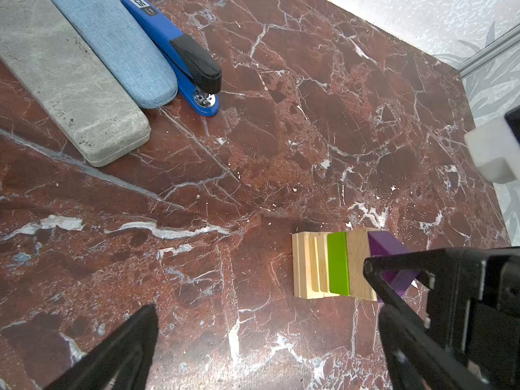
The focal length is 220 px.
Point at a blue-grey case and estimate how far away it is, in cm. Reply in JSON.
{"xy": [118, 44], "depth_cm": 23.6}
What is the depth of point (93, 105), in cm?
21.4
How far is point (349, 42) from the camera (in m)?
0.478
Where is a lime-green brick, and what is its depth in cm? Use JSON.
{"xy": [338, 263], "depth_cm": 23.5}
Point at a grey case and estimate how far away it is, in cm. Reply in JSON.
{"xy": [57, 77], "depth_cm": 20.7}
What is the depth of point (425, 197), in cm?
45.3
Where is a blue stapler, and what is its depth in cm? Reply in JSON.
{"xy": [179, 57], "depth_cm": 25.2}
